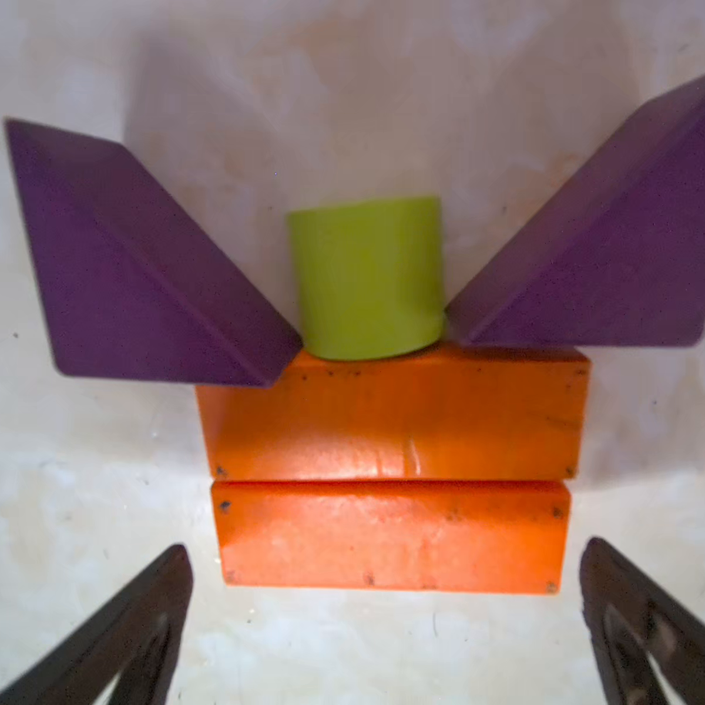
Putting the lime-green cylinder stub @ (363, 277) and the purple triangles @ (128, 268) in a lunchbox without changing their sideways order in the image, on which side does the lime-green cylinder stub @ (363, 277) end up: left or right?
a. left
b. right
b
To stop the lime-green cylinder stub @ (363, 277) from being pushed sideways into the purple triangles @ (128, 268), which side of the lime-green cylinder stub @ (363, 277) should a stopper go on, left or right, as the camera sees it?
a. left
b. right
a
